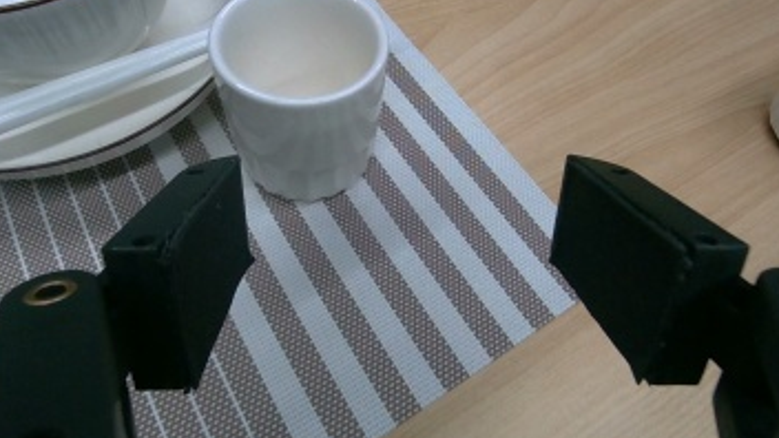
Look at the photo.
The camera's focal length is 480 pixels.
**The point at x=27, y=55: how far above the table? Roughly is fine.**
5 cm

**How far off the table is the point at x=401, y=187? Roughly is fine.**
0 cm

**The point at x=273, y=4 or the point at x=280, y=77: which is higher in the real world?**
the point at x=273, y=4

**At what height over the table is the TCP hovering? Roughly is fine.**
10 cm

